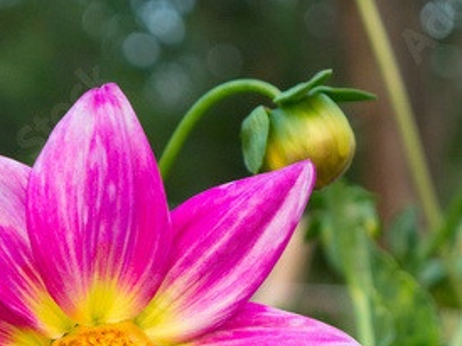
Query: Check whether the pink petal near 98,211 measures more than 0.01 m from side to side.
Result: yes
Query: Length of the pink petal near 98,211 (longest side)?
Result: Probably 0.040 m.
